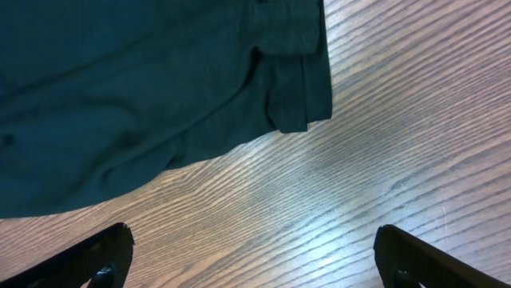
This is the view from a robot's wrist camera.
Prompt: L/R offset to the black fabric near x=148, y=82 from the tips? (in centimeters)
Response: 10.1 cm left

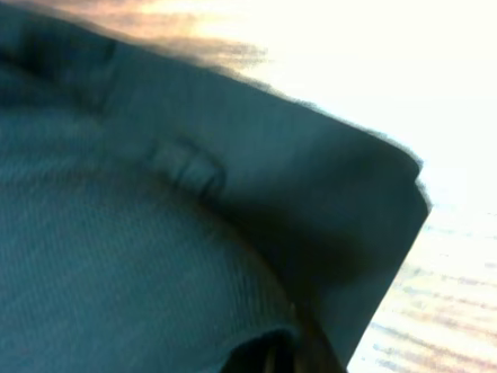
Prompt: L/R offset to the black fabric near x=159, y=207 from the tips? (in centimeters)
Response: 5.0 cm left

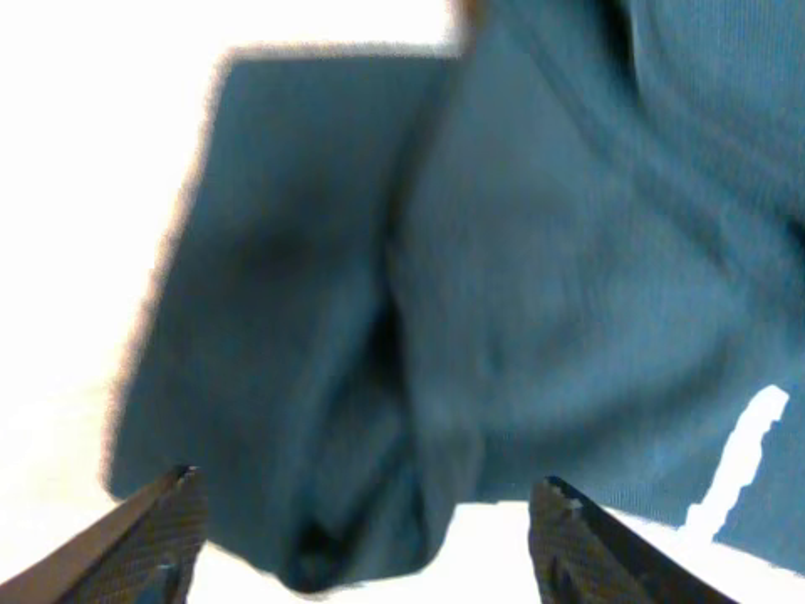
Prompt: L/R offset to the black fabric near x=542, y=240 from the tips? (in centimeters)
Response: 5.1 cm right

